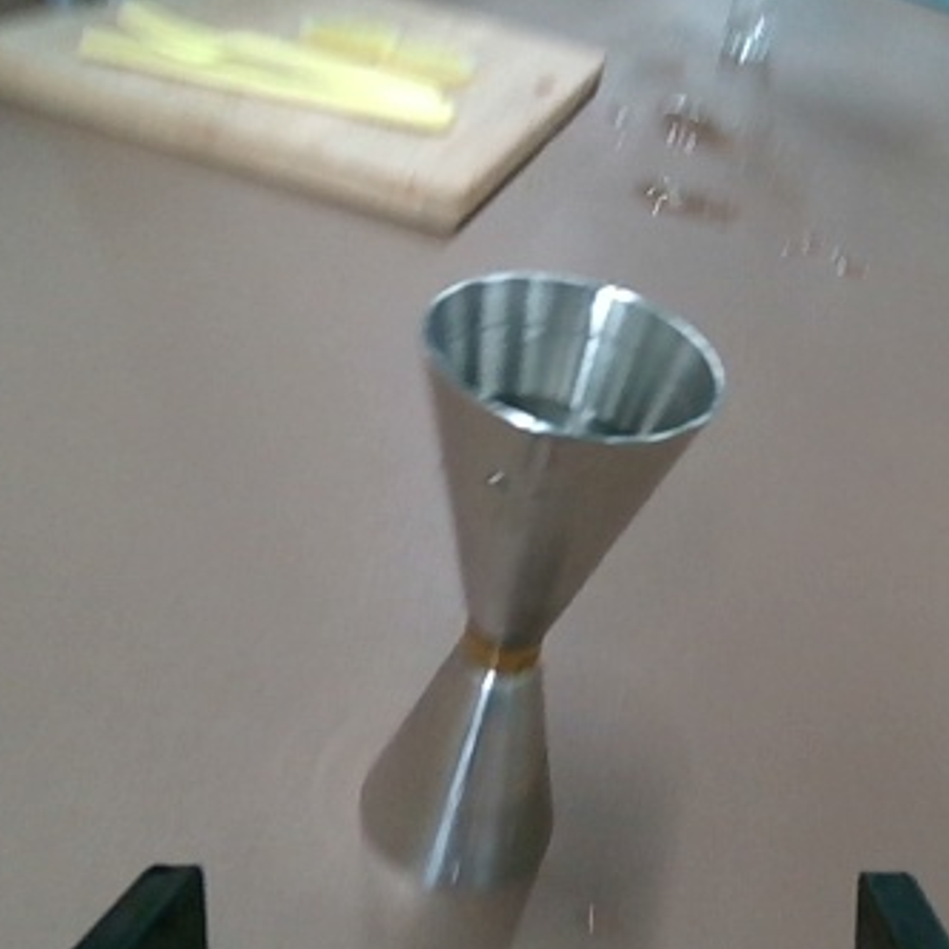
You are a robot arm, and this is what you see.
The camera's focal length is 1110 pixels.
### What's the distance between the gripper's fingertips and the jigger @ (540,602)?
The jigger @ (540,602) is 46 mm away.

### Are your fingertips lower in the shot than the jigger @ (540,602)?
Yes.

